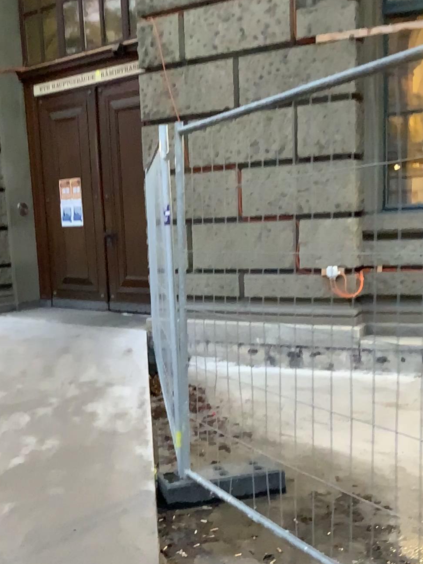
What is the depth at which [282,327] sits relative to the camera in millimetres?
2874

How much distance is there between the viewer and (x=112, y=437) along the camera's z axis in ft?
14.2

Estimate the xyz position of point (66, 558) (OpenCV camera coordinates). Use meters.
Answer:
(-0.62, 1.19, 2.89)

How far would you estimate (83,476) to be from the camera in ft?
12.2

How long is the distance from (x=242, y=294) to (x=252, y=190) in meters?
0.46

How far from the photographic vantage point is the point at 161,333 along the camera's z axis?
3721 millimetres

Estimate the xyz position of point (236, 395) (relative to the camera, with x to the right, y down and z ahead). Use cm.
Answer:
(12, 53, 320)

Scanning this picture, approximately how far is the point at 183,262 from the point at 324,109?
1265mm

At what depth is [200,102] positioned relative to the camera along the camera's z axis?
3319mm

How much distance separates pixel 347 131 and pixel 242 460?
1921 millimetres

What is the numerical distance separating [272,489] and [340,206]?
143cm

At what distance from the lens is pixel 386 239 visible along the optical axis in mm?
2327

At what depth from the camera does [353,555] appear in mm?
2780

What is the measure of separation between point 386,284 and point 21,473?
2.41 meters

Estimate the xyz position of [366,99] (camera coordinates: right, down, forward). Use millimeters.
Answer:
(511, -604, 2356)

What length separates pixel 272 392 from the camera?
2.96 meters

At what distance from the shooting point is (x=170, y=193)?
357cm
